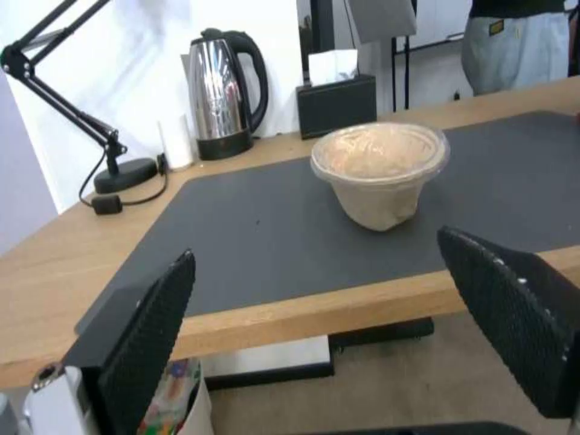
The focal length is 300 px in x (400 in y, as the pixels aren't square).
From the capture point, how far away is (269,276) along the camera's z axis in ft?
0.927

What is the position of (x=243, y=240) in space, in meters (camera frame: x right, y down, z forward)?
(-0.055, 0.014, 0.353)

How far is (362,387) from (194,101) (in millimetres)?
933

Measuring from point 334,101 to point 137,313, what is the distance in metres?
0.690

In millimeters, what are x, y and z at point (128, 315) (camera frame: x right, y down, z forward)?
(-45, 19, 83)

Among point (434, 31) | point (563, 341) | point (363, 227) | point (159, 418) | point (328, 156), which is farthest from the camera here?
point (434, 31)

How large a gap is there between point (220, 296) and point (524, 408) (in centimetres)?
118.2

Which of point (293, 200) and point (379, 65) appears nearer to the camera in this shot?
point (293, 200)

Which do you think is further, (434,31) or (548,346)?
(434,31)

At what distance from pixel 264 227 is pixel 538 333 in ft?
1.023

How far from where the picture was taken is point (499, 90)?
109.0cm

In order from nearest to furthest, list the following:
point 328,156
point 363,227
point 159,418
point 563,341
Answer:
point 563,341, point 363,227, point 328,156, point 159,418

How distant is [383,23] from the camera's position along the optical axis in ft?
5.529

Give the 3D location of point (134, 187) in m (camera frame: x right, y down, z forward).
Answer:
(-0.343, -0.062, 0.650)

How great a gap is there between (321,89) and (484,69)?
2.669 feet

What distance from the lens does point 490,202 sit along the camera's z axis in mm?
325

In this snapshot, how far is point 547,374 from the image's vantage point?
0.241 ft

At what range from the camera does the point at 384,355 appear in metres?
1.197

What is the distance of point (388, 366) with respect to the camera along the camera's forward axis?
1156 millimetres

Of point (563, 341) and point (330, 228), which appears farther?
point (330, 228)

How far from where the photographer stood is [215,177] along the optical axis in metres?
0.595

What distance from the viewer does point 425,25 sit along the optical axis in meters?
2.452

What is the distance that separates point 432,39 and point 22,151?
9.068 feet
